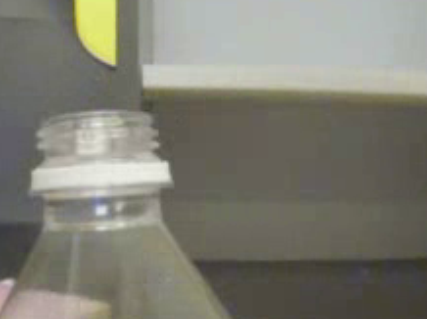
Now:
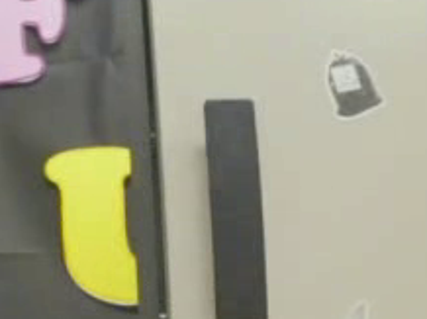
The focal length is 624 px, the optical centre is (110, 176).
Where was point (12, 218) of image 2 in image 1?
out of view
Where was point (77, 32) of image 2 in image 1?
out of view
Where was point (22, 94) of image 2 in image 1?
out of view
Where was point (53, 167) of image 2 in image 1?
out of view
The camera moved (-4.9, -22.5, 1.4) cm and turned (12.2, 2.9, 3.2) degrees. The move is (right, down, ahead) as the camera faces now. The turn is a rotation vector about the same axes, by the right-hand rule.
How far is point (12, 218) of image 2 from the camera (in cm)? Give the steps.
Match in image 1: out of view, so can't triangulate
Depth ≈ 109.3 cm
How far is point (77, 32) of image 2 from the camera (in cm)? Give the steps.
Match in image 1: out of view, so can't triangulate
Depth ≈ 125.2 cm
